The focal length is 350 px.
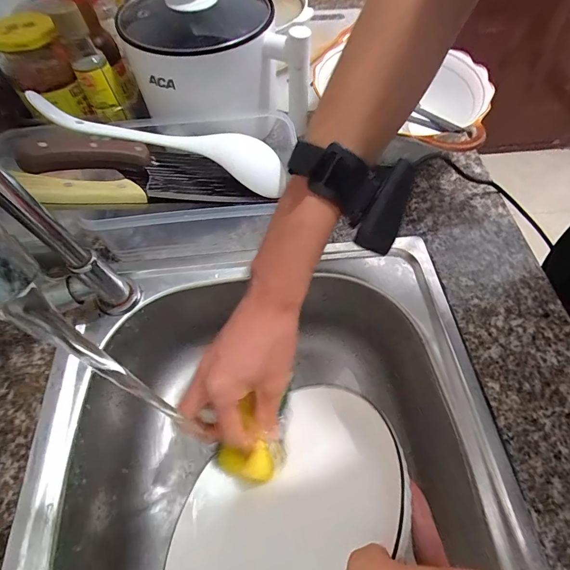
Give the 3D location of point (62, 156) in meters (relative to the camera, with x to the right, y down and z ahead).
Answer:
(-0.195, -0.113, 0.309)

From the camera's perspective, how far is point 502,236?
0.385 meters

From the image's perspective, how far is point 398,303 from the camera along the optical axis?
33.9 centimetres

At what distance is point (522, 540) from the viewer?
246 millimetres

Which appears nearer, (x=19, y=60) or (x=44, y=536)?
(x=44, y=536)

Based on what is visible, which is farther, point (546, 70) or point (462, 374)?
point (546, 70)

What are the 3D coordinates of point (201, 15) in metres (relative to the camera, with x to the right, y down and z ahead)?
(-0.087, -0.282, 0.367)

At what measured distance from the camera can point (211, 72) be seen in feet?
1.168

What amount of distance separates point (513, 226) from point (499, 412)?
21.1cm

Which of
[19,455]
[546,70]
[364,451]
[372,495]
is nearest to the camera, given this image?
[372,495]

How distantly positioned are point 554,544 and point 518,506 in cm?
2.8

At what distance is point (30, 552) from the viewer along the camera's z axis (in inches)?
9.63

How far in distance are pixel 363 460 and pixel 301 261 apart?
0.472ft

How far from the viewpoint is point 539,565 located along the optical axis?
23.9 cm

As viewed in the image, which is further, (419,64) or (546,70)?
(546,70)

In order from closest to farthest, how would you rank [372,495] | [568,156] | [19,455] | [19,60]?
1. [372,495]
2. [19,455]
3. [19,60]
4. [568,156]

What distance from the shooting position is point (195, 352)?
44.2cm

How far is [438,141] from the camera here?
35.1cm

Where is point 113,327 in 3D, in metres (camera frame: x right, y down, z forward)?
(-0.162, 0.040, 0.333)

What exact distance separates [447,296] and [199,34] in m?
0.396

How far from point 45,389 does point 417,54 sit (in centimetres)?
38.7

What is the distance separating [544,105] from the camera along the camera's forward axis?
153.9 cm

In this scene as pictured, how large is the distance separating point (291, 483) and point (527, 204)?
197.2 cm
